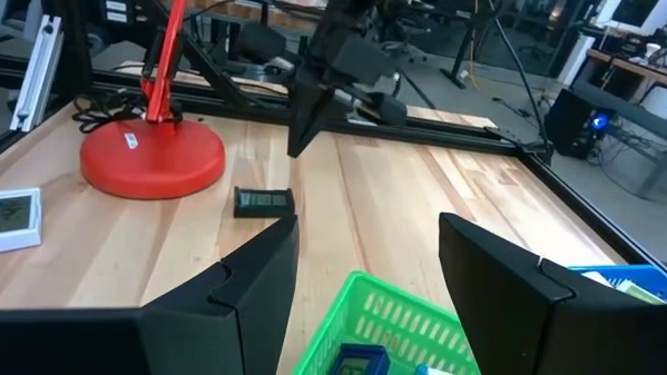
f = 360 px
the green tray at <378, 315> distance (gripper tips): 17.9 centimeters
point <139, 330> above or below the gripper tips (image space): below
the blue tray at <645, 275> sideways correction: right: 28.0 centimeters
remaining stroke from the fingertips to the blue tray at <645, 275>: 19.3 centimeters
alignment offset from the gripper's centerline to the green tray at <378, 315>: right: 1.5 centimeters and down: 13.6 centimeters
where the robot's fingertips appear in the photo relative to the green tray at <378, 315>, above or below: above
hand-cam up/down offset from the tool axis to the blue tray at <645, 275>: down: 16.0 centimeters
